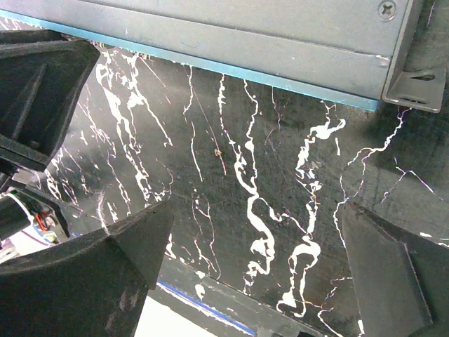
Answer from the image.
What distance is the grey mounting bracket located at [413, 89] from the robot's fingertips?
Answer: The grey mounting bracket located at [413, 89] is 8.7 centimeters away.
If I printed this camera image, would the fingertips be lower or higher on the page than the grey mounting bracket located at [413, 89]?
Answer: In the camera image, the fingertips appear lower than the grey mounting bracket located at [413, 89].
